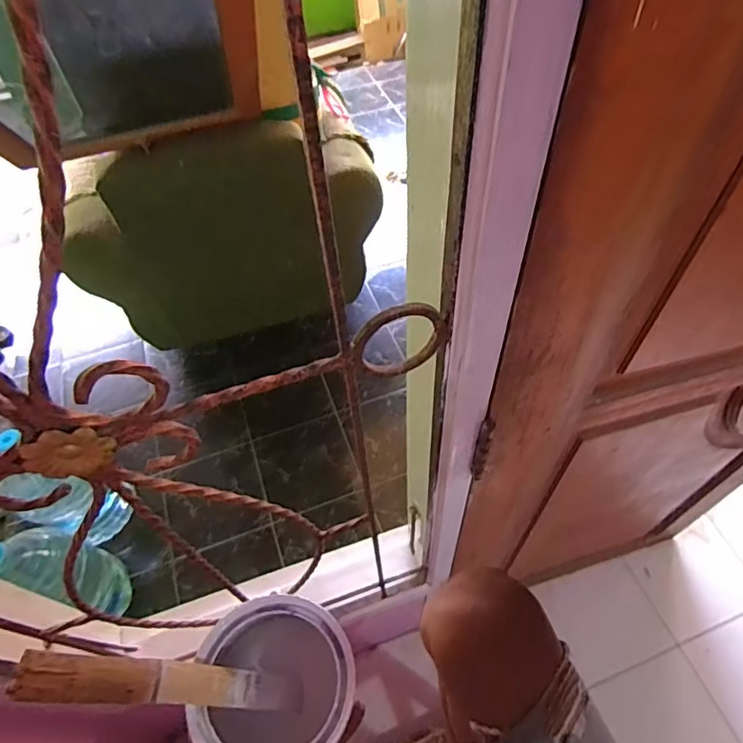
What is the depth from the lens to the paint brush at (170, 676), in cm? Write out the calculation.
Opposite edges: (11, 678), (300, 687)
True span parallel to the image plane ≈ 17.6 cm
Apparent span = √((300 - 11)² + (687 - 678)²) = 289 px
Focal length ≈ 530 px
Depth = focal length · true span / apparent span = 530 · 17.6 / 289 = 32.3 cm
